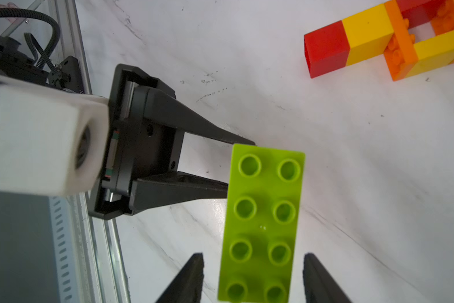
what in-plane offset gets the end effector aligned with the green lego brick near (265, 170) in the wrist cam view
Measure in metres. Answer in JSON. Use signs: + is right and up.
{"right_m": 0.004, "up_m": 0.050}
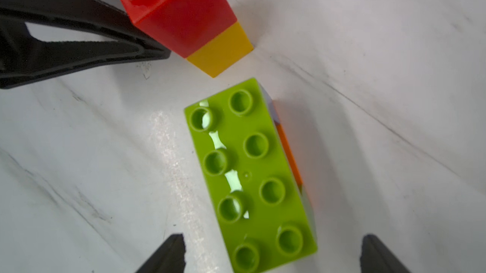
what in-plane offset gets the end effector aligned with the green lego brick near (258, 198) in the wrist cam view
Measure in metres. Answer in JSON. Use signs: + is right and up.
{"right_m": -0.005, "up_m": 0.020}
